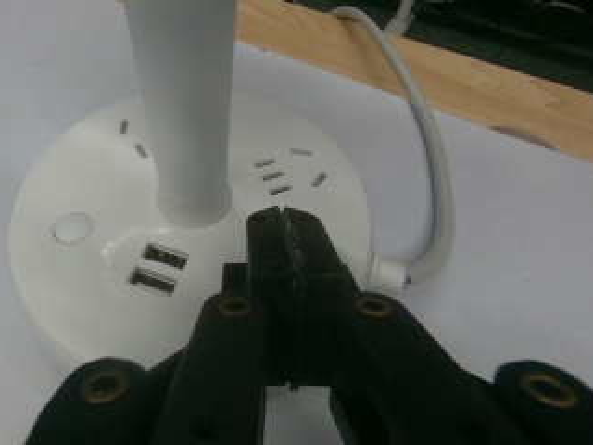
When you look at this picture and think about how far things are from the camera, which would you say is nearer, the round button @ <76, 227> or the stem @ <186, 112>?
The stem is closer to the camera.
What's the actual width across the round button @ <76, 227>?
12 millimeters or so.
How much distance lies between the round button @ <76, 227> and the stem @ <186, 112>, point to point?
Estimated: 55 millimeters.
